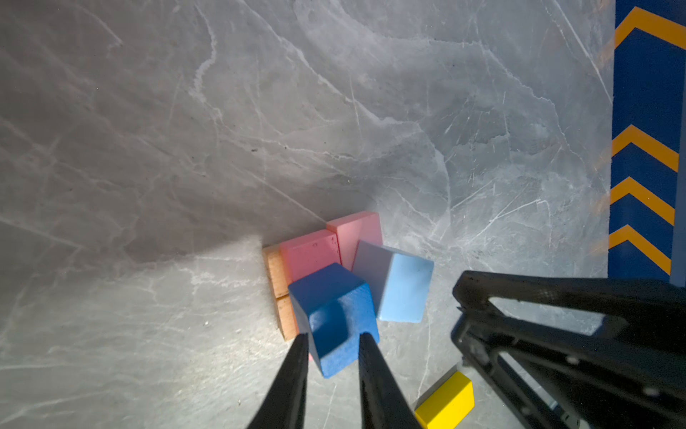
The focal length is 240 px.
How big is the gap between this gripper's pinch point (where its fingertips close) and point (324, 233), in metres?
0.055

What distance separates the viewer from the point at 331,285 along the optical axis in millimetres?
109

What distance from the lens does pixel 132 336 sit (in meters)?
0.118

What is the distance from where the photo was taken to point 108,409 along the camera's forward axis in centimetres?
11.6

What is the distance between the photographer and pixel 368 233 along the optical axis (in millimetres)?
139

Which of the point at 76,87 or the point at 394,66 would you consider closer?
the point at 76,87

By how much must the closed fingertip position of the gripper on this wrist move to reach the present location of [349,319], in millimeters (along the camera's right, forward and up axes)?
(7, 7, 8)

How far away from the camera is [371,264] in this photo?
0.122 m

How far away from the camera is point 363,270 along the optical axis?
0.416ft

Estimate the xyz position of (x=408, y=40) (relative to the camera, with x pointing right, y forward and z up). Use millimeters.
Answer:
(55, 177, 117)

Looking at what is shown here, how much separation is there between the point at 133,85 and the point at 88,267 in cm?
8.0

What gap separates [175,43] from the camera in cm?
11.5

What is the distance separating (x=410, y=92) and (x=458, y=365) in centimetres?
24.7

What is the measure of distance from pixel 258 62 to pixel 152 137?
0.214 ft

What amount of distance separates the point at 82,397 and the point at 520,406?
18.6 cm

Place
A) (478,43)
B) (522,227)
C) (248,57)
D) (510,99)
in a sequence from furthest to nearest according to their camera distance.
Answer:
(522,227)
(510,99)
(478,43)
(248,57)

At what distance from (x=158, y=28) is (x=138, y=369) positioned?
0.509 ft

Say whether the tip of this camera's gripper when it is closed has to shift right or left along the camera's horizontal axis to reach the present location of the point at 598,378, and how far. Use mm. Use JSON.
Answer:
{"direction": "right", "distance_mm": 80}

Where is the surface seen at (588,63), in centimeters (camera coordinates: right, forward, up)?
(32.9, 30.9, 17.7)

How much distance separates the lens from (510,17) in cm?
22.9

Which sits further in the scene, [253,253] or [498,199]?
[498,199]

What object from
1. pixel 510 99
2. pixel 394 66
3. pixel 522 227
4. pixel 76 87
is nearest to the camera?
pixel 76 87

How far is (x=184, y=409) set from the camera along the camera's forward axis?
13.1 cm

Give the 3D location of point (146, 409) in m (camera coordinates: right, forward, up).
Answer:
(-0.096, 0.123, -0.096)

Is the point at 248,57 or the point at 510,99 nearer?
the point at 248,57

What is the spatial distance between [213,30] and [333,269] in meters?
0.128

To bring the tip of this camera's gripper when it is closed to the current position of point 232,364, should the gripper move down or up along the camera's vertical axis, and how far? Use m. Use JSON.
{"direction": "down", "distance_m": 0.033}
